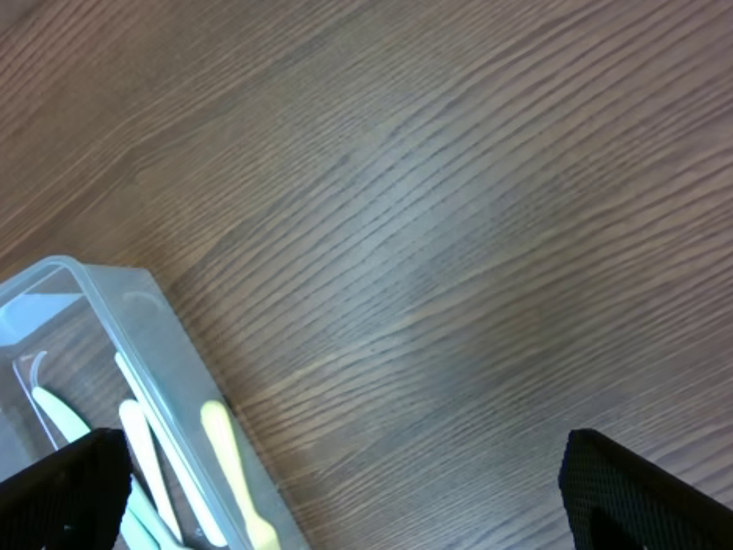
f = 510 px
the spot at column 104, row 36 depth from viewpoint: 15.7 inches
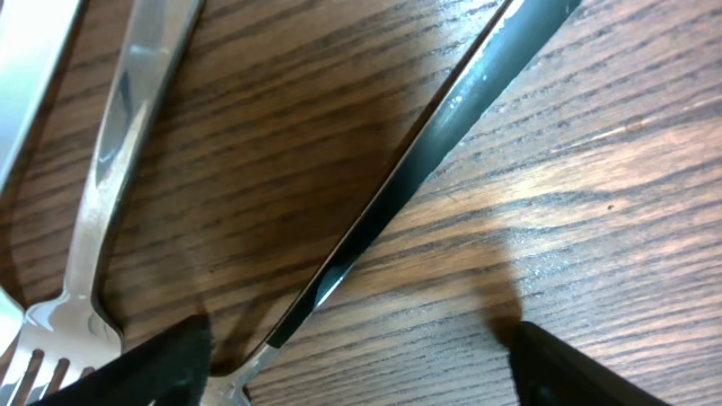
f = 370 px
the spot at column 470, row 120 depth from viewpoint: 3.0 inches
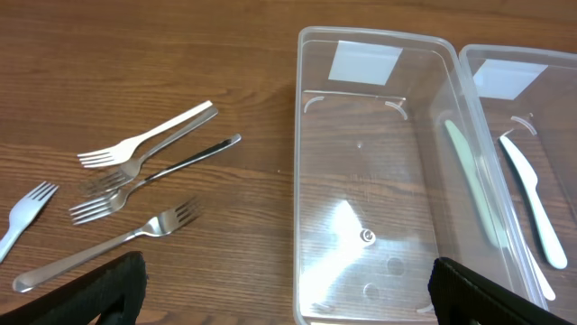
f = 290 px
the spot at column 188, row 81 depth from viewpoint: 16.2 inches
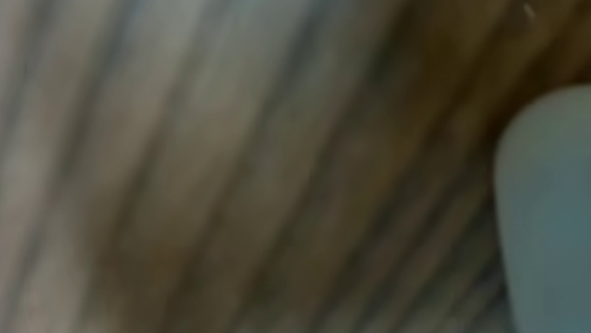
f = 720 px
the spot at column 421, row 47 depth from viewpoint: 3.5 inches
